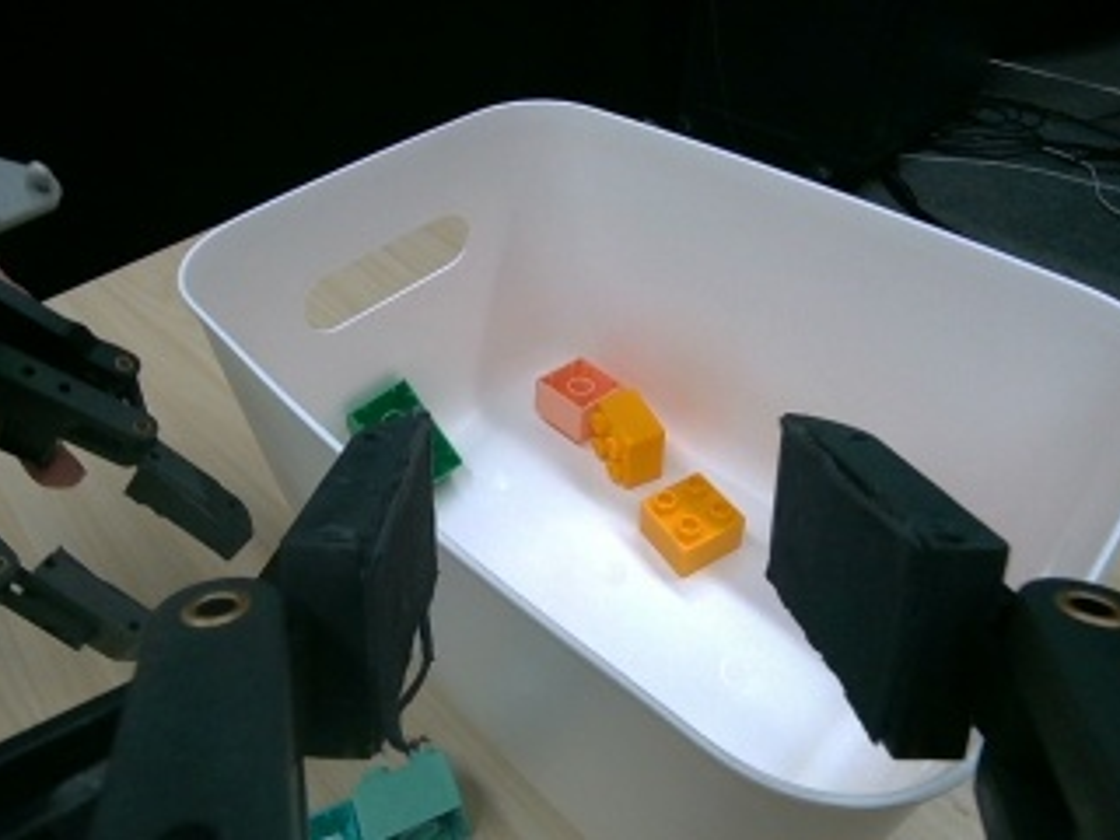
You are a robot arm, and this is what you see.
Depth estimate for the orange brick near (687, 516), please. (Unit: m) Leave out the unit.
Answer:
0.315
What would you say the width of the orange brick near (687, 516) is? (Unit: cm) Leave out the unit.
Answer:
3.6
